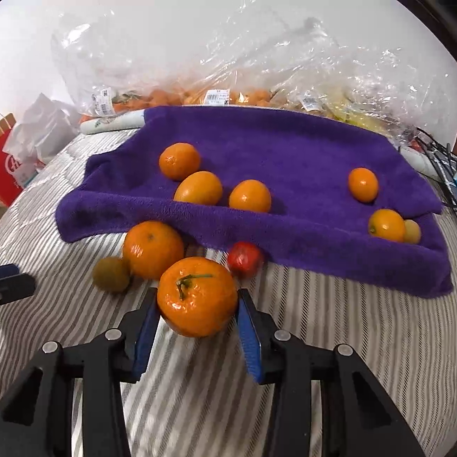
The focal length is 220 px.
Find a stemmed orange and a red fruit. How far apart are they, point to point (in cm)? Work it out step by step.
Stemmed orange: pixel (197, 299), depth ≈ 9.9 cm
Red fruit: pixel (244, 260), depth ≈ 13.3 cm
Difference in the image plane ≈ 3.3 cm
Depth difference = 13.3 − 9.9 = 3.4 cm
Distance = √(difference in the image plane² + depth difference²) = √(3.3² + 3.4²) = 4.7 cm
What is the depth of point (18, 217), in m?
0.248
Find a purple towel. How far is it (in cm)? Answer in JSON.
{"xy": [264, 158], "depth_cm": 22.2}
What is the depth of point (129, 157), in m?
0.216
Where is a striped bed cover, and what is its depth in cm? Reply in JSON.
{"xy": [329, 319], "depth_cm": 11.6}
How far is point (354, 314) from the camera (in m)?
0.114
